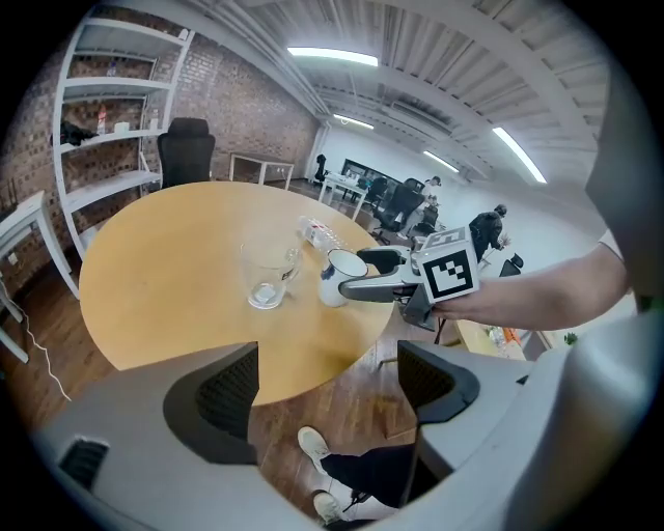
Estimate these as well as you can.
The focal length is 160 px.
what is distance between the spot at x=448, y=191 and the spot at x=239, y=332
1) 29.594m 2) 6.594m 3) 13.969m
2
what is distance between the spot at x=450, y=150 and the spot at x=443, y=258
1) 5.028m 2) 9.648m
1
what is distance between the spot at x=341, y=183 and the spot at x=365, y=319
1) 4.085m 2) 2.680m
2
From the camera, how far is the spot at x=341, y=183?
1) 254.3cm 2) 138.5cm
1
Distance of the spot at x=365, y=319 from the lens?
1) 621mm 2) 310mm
2
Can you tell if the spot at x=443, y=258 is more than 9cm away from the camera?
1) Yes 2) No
1
